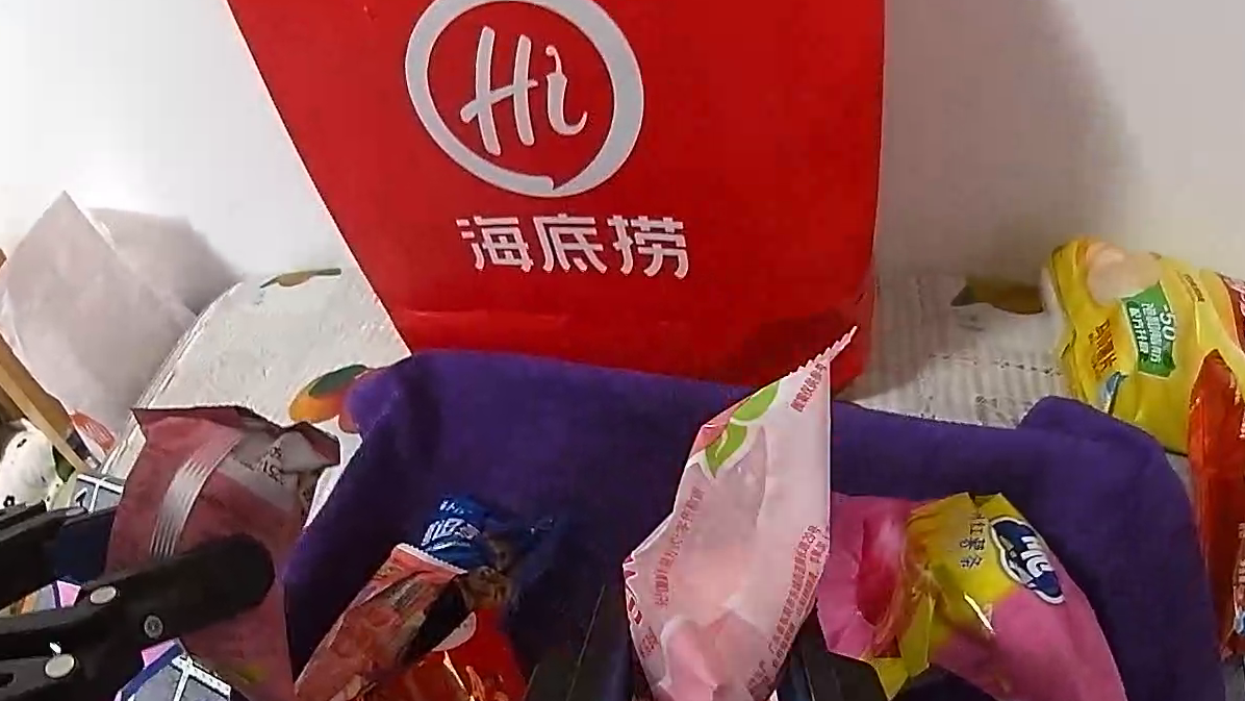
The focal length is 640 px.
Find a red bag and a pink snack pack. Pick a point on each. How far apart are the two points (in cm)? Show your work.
Red bag: at (556, 4), depth ≈ 14.7 cm
Pink snack pack: at (723, 578), depth ≈ 9.6 cm
Gap across the image ≈ 15.1 cm
Depth gap = 14.7 − 9.6 = 5.1 cm
Straight-line distance = √(gap across the image² + depth gap²) = √(15.1² + 5.1²) = 15.9 cm
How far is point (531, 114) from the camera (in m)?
0.179
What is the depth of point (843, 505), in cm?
23.5
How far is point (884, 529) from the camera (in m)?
0.206
